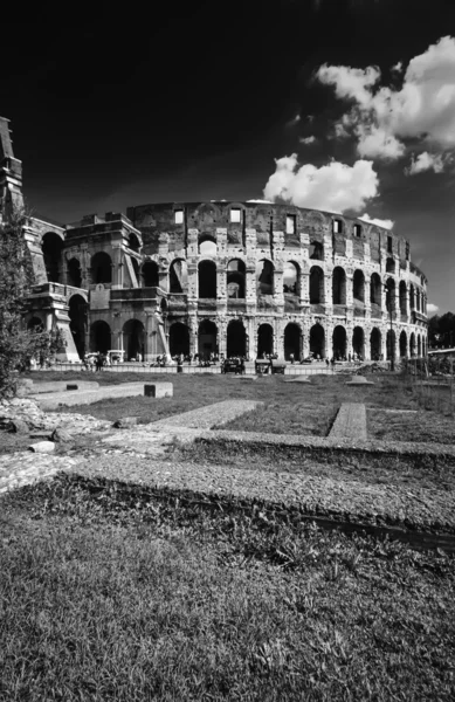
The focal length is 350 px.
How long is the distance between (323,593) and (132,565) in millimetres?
969

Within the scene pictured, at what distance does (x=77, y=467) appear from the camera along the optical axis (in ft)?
10.2

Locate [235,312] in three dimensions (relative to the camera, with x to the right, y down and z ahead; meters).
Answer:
(0.77, -3.58, 32.75)

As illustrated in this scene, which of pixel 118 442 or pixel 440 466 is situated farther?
pixel 118 442

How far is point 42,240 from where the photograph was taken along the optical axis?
31.5m

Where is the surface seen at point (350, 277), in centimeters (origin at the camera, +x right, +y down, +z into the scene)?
(1280, -762, 3622)

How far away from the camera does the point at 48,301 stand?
24406 mm

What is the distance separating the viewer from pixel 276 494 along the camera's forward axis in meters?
2.40

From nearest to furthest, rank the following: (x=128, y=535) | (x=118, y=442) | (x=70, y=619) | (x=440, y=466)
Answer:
(x=70, y=619), (x=128, y=535), (x=440, y=466), (x=118, y=442)

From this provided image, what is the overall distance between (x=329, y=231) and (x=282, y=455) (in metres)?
35.9

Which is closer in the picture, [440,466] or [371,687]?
[371,687]

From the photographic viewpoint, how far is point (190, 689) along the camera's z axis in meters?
1.15

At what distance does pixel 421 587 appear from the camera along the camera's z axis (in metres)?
1.72

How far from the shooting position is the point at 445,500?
2270 mm

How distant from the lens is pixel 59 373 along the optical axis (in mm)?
17359

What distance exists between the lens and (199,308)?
32.4 meters

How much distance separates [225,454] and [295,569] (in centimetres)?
215

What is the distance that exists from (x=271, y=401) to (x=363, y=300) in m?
34.1

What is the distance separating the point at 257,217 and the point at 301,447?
32.9 metres

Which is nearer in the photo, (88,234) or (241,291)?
(88,234)

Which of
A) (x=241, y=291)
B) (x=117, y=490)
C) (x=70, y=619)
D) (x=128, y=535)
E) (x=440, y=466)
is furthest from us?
(x=241, y=291)

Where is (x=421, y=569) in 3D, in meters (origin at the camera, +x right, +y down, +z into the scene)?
(1.06, 1.19, 1.89)

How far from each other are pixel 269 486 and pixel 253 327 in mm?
30641
